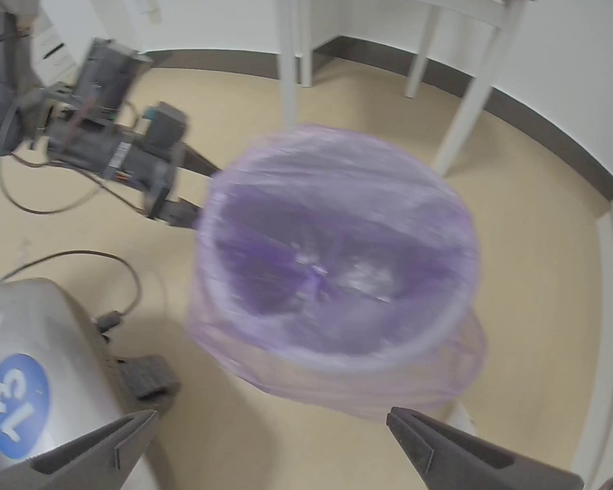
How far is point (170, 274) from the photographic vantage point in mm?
426

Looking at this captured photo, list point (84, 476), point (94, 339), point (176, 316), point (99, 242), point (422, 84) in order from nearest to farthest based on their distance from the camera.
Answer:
1. point (84, 476)
2. point (94, 339)
3. point (176, 316)
4. point (99, 242)
5. point (422, 84)

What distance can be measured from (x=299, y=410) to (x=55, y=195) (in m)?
0.921

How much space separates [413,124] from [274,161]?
0.596 metres

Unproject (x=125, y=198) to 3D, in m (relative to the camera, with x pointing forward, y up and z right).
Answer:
(0.532, 0.135, -0.447)

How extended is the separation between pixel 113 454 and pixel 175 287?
1.360 ft

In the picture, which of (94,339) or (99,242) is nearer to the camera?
(94,339)

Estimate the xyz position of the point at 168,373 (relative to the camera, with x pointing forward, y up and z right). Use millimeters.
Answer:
(271, -169, -184)

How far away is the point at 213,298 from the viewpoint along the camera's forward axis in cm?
16.4

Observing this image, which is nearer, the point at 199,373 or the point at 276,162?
the point at 276,162

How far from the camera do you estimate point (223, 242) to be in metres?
0.198

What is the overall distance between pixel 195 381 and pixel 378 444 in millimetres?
309

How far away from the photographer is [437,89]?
31.19 inches

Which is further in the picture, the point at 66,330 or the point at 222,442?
the point at 222,442

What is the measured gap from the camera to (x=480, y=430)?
30.5cm

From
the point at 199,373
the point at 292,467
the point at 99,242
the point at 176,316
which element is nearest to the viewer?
the point at 292,467

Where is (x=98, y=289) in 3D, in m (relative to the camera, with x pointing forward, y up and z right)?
(0.405, -0.077, -0.430)

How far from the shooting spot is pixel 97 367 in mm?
156

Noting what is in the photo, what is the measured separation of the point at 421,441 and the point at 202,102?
93.0cm

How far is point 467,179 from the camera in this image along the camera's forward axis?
22.46 inches

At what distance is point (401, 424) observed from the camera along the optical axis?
0.077 meters

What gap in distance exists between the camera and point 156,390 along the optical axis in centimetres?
23.8

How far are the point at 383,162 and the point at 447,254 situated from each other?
0.108 meters
